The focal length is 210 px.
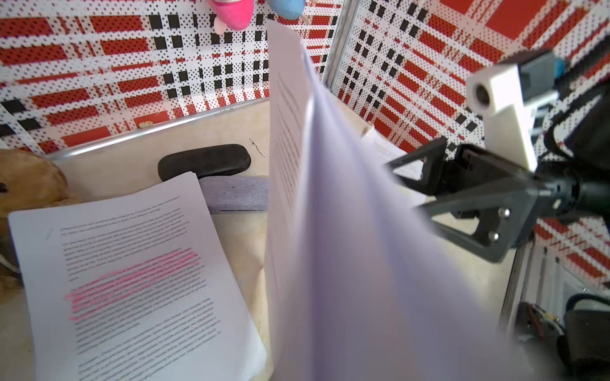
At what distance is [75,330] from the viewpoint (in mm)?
256

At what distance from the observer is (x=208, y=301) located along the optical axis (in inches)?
12.07

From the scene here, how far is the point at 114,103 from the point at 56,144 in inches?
4.70

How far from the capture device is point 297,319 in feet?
0.268

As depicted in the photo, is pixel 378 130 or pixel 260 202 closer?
pixel 260 202

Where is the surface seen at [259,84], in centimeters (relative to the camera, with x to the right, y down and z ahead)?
(-14.4, -28.9, 63.6)

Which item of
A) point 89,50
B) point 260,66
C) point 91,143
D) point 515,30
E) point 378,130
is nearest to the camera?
point 89,50

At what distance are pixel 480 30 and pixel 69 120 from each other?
33.50 inches

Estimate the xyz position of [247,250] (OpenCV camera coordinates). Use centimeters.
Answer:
(-10.3, 9.8, 36.2)

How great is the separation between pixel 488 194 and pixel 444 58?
532mm

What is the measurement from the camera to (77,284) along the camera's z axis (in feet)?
0.901

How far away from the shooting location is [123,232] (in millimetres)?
317

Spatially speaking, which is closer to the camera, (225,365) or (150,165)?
(225,365)

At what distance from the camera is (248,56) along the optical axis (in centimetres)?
55.4

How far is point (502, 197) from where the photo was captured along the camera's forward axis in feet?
0.525

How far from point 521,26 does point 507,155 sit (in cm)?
43.4

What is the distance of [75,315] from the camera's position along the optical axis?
26.3cm
